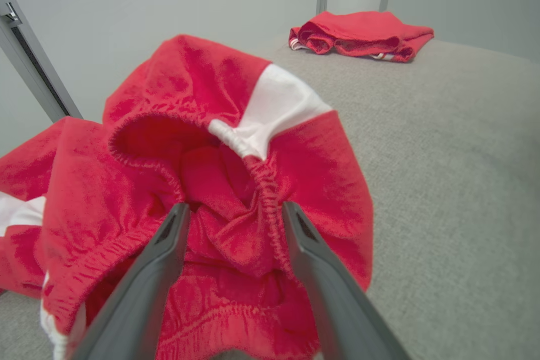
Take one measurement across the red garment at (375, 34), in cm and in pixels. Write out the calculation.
Actual span: about 19.7 cm
Opposite edges: (299, 27), (428, 40)
Apparent span = sqrt((428 - 299)^2 + (40 - 27)^2) = 130 px
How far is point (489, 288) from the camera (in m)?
0.13
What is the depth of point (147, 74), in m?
0.12
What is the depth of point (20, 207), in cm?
15.4
